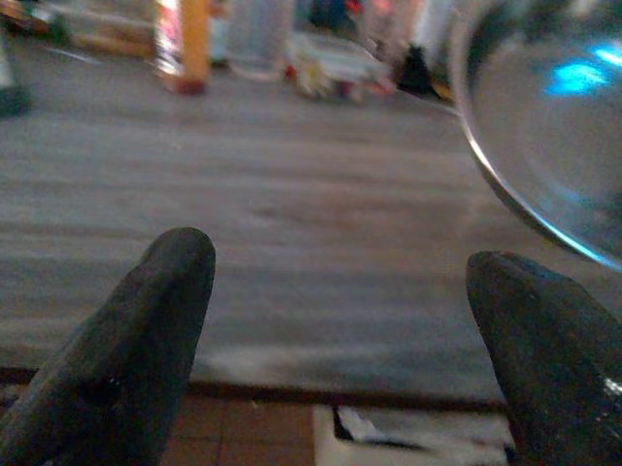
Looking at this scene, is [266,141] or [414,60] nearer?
[266,141]

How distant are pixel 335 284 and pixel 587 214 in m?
0.12

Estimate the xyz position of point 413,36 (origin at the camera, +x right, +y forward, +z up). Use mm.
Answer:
(163, 654, 325)

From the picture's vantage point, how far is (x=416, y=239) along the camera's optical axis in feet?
0.86

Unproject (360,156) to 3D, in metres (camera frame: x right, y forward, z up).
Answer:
(0.041, 0.365, 0.069)

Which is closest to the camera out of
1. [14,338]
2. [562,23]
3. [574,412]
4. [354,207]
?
[574,412]

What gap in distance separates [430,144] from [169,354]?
16.24 inches

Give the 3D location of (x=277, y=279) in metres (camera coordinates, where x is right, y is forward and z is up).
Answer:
(-0.020, 0.204, -0.025)

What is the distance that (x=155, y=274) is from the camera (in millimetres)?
75

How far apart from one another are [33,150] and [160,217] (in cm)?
11.7

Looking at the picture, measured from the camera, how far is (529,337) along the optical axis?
0.244 feet

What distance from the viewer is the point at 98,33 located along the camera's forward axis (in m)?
0.49

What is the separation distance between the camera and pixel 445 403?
0.18m

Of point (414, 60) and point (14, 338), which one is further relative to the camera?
point (414, 60)

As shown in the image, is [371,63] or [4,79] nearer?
[4,79]

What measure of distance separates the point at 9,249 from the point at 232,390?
0.420 feet

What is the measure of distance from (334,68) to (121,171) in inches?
11.85

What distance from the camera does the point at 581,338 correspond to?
63 mm

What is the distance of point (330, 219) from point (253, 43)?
0.37 m

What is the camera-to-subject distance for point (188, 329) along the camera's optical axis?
8.0cm

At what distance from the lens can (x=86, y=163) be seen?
10.44 inches

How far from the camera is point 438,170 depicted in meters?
0.38

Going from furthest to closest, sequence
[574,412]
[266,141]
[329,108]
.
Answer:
[329,108], [266,141], [574,412]
